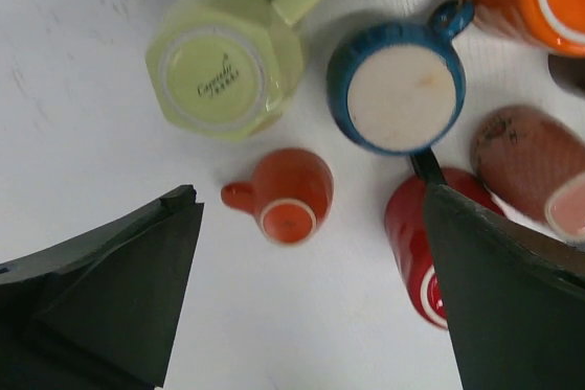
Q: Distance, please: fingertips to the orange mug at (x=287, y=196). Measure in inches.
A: Close to 4.7 in.
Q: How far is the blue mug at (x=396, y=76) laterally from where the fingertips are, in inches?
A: It comes to 1.8 in to the right.
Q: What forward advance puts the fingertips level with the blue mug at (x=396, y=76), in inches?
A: About 3.6 in along the axis.
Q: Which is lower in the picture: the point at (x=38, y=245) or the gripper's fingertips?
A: The point at (x=38, y=245) is lower in the picture.
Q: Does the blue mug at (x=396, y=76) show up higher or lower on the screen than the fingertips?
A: In the frame, the blue mug at (x=396, y=76) appears higher than the fingertips.
